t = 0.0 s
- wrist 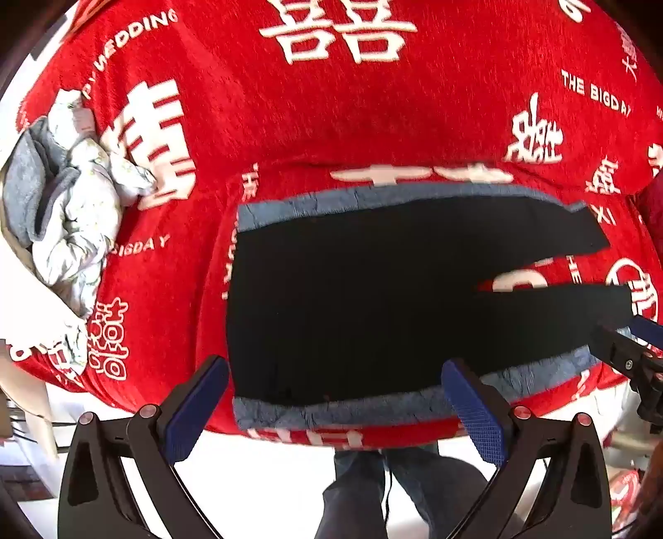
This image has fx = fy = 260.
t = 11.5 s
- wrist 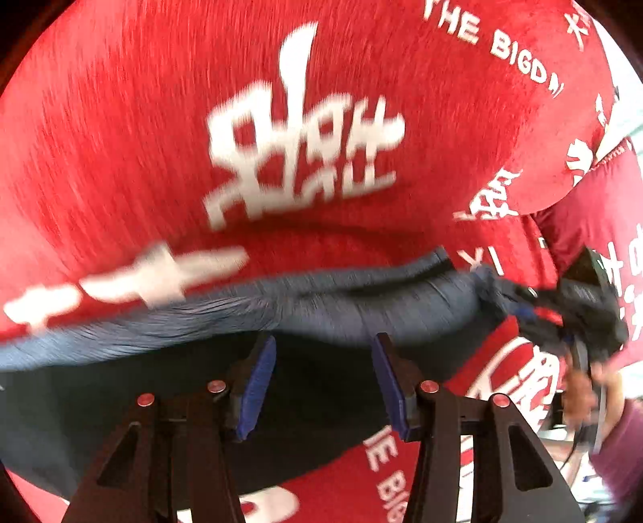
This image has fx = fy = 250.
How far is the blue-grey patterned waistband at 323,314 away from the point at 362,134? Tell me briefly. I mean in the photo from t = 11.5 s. Just about 169 mm.
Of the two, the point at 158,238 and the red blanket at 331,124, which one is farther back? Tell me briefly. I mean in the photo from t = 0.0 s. The point at 158,238 is farther.
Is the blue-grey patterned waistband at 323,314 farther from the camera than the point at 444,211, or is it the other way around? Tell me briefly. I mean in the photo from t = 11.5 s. The point at 444,211 is farther.
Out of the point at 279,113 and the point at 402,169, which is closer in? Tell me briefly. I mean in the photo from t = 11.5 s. The point at 279,113, it seems.
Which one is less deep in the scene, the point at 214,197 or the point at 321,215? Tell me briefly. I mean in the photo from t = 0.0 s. The point at 321,215 is closer.
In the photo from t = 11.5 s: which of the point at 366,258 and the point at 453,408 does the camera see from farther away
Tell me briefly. The farther one is the point at 366,258.
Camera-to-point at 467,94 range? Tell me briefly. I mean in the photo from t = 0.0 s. I'd say 302 mm.
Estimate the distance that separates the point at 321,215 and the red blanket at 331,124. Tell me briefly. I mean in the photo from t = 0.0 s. Roughly 166 mm.
